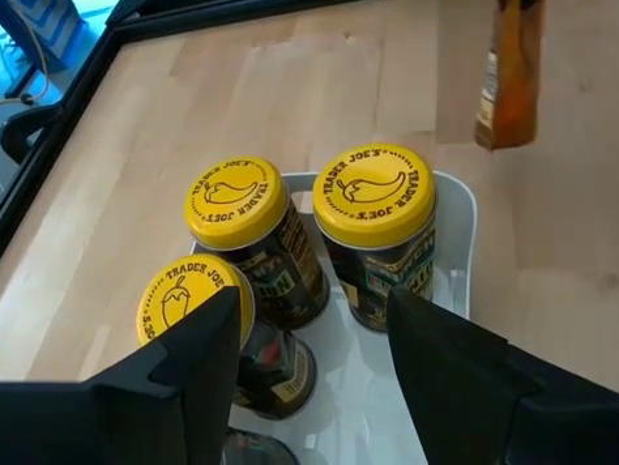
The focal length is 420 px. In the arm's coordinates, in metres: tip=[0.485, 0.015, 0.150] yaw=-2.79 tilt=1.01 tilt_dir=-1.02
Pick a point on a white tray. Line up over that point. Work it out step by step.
White tray: at (353, 427)
Going straight down, the gripper lands at: (371, 426)
Offset right in the picture ≈ -0.010 m
Offset up in the picture ≈ 0.001 m
Picture right, in the arm's axes = (cos(yaw), sin(yaw)) = (cos(-2.79), sin(-2.79)) = (-0.939, -0.344)
Picture up, in the arm's axes = (-sin(yaw), cos(yaw)) = (0.344, -0.939)
Move = offset right × picture right + offset up × picture up = -0.010 × (-0.939, -0.344) + 0.001 × (0.344, -0.939) = (0.010, 0.003) m
Target = tip + move = (0.485, 0.015) + (0.010, 0.003) = (0.495, 0.018) m
Length of the move = √(0.010² + 0.003²) = 0.010 m
Lined up before moving (within 0.02 m)? 0.010 < 0.02, so yes
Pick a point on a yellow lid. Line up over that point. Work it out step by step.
Yellow lid: at (375, 183)
Going straight down, the gripper lands at: (371, 426)
Offset right in the picture ≈ 0.024 m
Offset up in the picture ≈ 0.068 m
Picture right, in the arm's axes = (cos(yaw), sin(yaw)) = (cos(-2.79), sin(-2.79)) = (-0.939, -0.344)
Picture up, in the arm's axes = (-sin(yaw), cos(yaw)) = (0.344, -0.939)
Move = offset right × picture right + offset up × picture up = 0.024 × (-0.939, -0.344) + 0.068 × (0.344, -0.939) = (0.001, -0.072) m
Target = tip + move = (0.485, 0.015) + (0.001, -0.072) = (0.486, -0.057) m
Length of the move = √(0.001² + (-0.072)²) = 0.072 m
Lined up before moving (within 0.02 m)? 0.072 ≥ 0.02, so no
